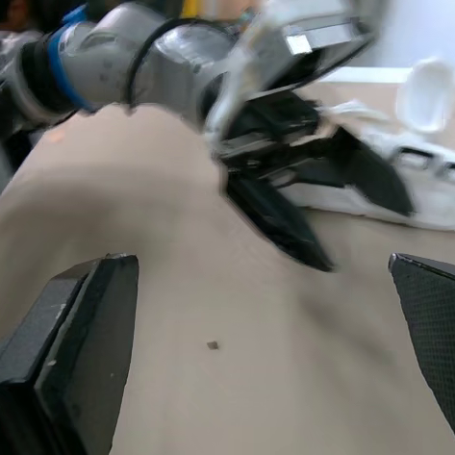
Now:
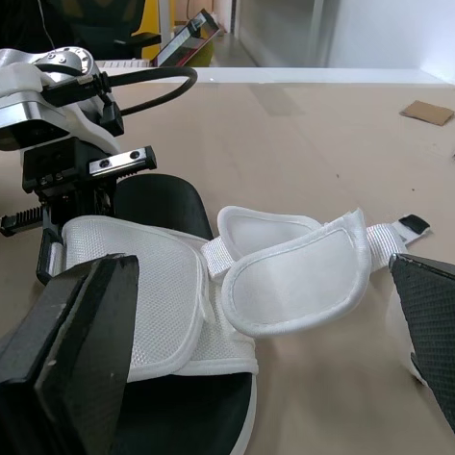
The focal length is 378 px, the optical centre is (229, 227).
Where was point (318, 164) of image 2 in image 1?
hidden
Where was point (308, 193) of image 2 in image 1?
hidden
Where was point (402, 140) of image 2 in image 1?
out of view
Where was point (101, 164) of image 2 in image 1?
moved
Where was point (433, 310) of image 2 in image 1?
on the gripper
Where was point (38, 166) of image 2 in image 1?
moved
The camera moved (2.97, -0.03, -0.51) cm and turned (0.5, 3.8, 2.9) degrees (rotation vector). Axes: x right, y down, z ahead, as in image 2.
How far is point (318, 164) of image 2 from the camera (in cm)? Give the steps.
Same point in image 1: hidden, so can't triangulate
Depth ≈ 41.1 cm
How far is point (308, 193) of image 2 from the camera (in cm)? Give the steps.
Same point in image 1: hidden, so can't triangulate
Depth ≈ 36.1 cm
